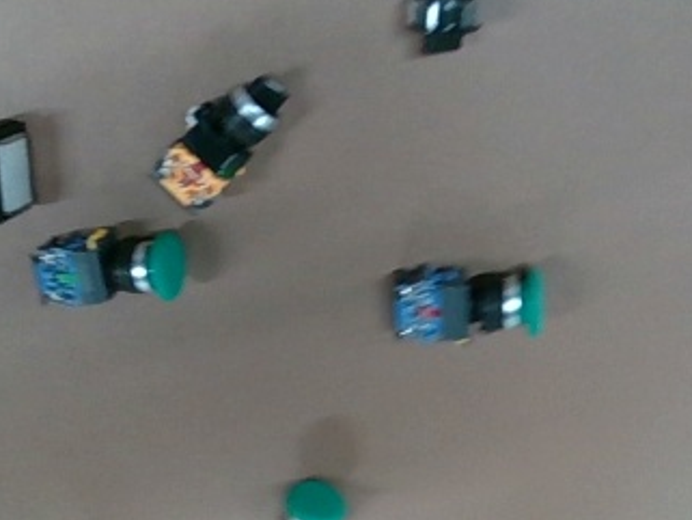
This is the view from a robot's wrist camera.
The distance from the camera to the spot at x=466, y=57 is 16.6 inches.
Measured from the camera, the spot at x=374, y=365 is 19.4 inches away.
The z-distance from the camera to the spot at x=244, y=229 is 18.4 inches.
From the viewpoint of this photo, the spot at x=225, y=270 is 18.8 inches away.
